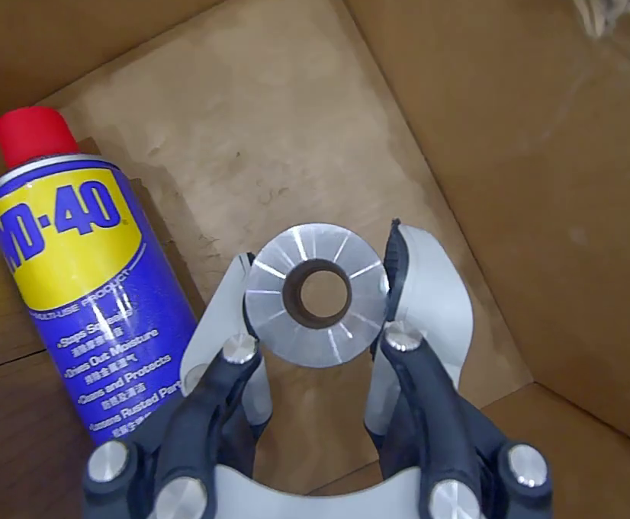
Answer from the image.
farther target (the silver roll at x=275, y=304, the spot at pixel x=288, y=97): The spot at pixel x=288, y=97.
d(the spot at pixel x=43, y=248, the can at x=78, y=280): 2.0cm.
lens-to-can at x=78, y=280 distance: 15.6cm.
distance from the silver roll at x=275, y=304 to the spot at pixel x=609, y=205: 9.8cm.
depth at the spot at pixel x=70, y=421: 16.9cm.
